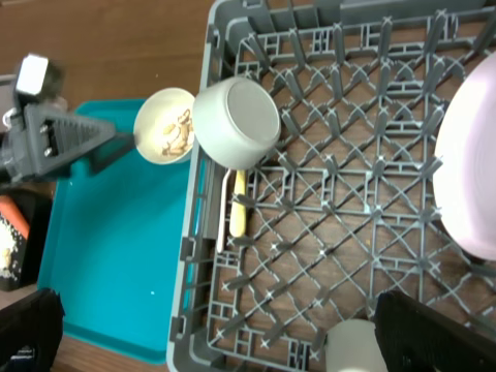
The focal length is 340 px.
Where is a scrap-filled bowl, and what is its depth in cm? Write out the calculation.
Position in the image: (162, 124)
Endpoints: (163, 89), (163, 163)
Size in pixels = 163 − 89 = 74 px
Physical size ≈ 11.8 cm
Depth = focal length × physical size ÷ size in pixels = 340 × 11.8 ÷ 74 = 54.2 cm
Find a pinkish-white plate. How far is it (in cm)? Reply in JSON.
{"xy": [493, 150], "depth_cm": 30.7}
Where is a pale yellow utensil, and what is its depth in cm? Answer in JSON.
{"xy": [238, 210], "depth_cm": 45.0}
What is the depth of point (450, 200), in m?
0.343
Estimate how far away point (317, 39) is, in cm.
47.3
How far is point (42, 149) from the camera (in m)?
0.307
